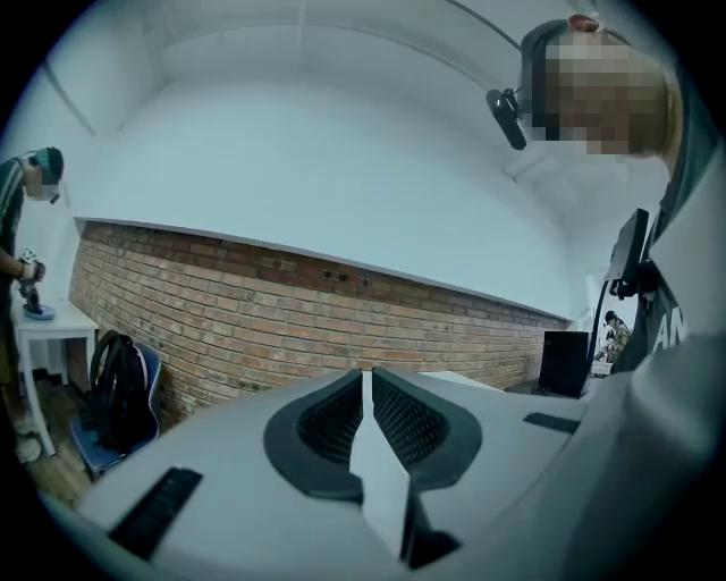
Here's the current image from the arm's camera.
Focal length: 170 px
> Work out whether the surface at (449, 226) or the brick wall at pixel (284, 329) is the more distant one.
The surface at (449, 226).
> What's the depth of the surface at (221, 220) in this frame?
58.8 centimeters.
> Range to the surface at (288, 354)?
72.1 centimeters.
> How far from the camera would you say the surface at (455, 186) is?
101.4 centimeters.
